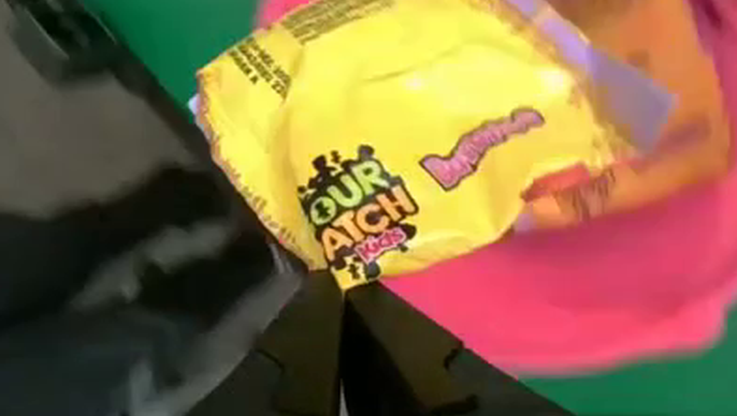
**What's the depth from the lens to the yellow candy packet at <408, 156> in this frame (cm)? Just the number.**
10.1

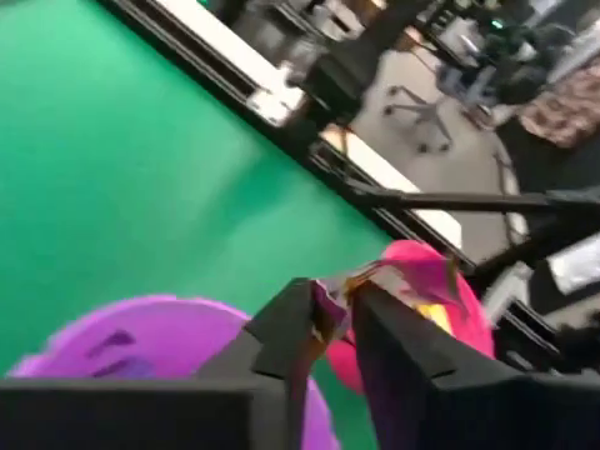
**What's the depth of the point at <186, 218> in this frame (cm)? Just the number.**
42.9

